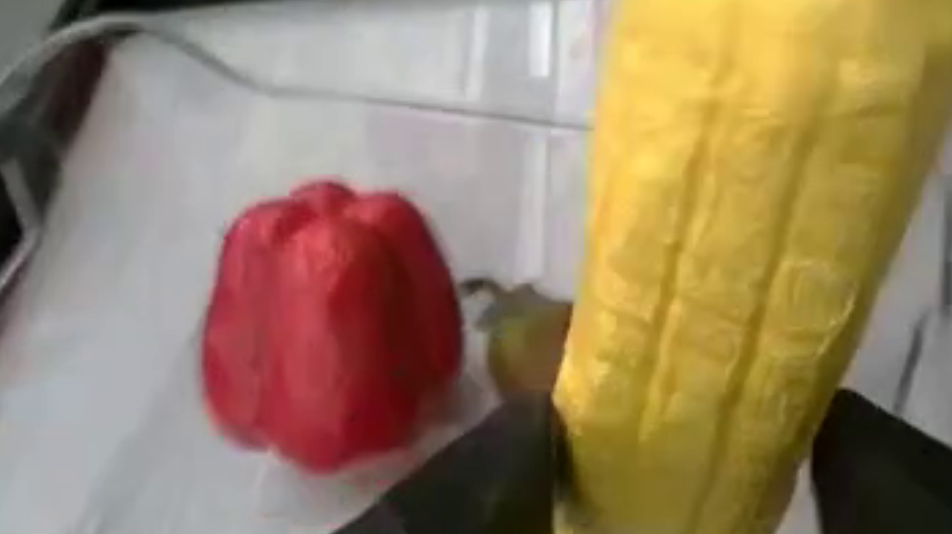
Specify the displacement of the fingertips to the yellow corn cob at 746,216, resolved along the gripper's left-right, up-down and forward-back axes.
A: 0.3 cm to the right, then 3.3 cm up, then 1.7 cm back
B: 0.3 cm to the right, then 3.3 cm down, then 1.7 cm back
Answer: A: 0.3 cm to the right, then 3.3 cm up, then 1.7 cm back
